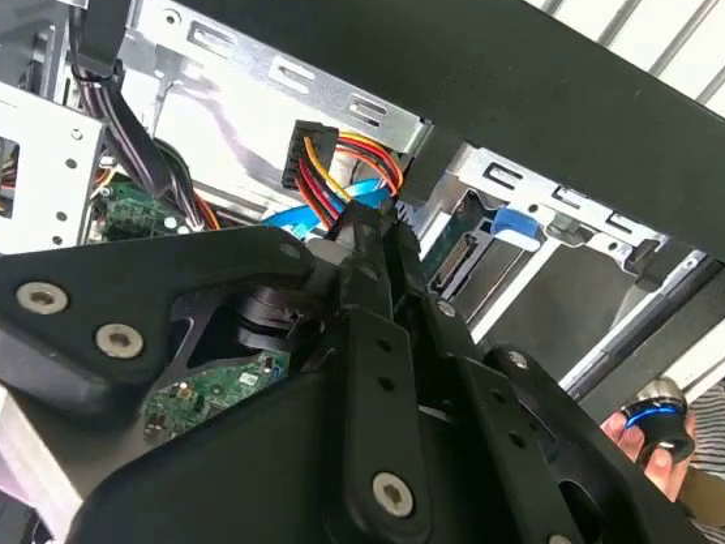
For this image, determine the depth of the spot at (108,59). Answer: 5.1in
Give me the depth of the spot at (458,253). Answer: 7.7in
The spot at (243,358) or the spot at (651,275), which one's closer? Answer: the spot at (243,358)
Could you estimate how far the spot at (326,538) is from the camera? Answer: 2.4in
